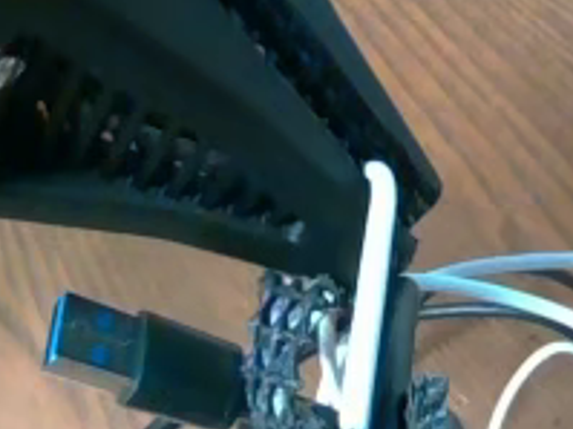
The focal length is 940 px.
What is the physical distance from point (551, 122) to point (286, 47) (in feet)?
0.99

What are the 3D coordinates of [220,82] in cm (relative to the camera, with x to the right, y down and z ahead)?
(-0.8, -1.7, 11.8)

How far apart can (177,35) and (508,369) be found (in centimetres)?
27.0

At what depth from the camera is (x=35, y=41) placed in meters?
0.12

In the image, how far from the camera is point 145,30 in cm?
11.2

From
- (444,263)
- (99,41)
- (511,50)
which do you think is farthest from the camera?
(511,50)

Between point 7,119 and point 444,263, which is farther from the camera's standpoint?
point 444,263

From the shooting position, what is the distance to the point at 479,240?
1.271ft

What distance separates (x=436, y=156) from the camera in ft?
1.37

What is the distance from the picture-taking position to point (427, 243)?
1.292ft

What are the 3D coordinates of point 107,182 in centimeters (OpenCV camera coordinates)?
(-2.6, -0.5, 14.2)

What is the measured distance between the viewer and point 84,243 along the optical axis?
0.46 m

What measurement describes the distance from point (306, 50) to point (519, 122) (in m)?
0.30

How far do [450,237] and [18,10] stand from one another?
11.94 inches

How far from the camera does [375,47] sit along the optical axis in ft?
1.54

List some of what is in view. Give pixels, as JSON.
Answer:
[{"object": "dark plug", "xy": [105, 335]}]

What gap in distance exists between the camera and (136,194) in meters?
0.14

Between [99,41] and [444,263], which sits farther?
[444,263]
